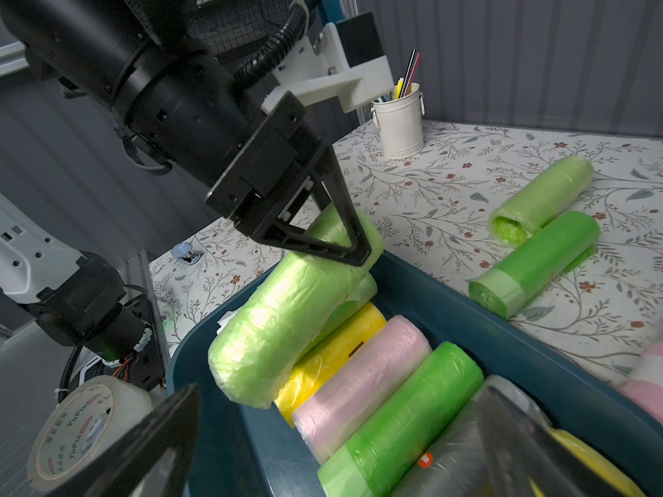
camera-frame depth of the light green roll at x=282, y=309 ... 17.3 cm
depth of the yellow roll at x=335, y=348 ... 27.0 cm
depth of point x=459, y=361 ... 22.5 cm
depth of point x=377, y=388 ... 23.1 cm
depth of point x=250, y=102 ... 15.3 cm
